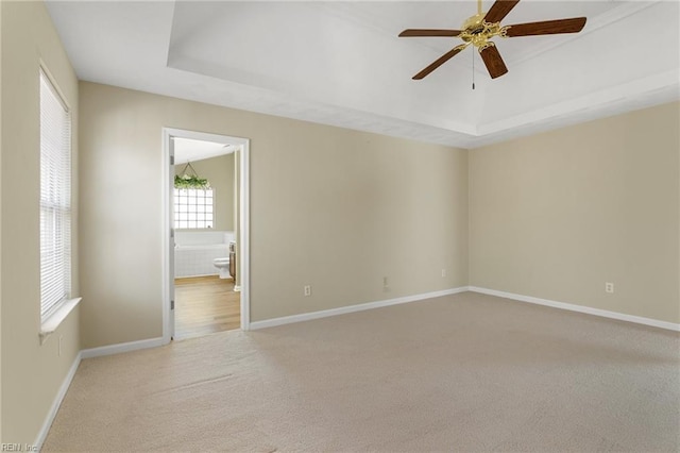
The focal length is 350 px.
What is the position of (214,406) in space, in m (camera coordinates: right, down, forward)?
(-0.82, 1.18, 2.27)

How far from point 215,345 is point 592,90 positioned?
16.0 ft

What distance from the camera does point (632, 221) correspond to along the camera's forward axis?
13.6 feet

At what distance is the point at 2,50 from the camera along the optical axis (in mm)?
1403

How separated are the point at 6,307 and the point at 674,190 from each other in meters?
5.64

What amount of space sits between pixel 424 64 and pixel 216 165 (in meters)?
6.49

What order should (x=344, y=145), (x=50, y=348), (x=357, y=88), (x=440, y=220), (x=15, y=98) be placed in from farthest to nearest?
(x=440, y=220) > (x=344, y=145) > (x=357, y=88) > (x=50, y=348) > (x=15, y=98)

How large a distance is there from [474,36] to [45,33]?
2.67 m

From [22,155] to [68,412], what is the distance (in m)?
1.60

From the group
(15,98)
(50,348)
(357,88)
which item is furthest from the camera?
(357,88)

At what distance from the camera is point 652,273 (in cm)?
399

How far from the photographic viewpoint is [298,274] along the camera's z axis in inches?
168

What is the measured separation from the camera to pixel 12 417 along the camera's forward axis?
4.81ft

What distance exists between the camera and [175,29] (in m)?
2.82

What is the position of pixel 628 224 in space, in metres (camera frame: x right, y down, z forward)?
(3.46, -0.02, 4.18)

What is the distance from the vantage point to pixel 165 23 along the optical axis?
2.29 meters

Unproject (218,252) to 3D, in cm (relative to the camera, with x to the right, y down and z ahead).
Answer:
(-282, 60, 807)

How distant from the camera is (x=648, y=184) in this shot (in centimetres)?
402

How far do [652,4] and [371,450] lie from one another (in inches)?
171

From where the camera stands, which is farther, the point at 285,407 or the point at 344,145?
the point at 344,145

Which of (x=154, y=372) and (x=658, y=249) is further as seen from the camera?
(x=658, y=249)

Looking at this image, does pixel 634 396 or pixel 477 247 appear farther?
pixel 477 247

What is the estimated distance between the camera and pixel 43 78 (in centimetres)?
209
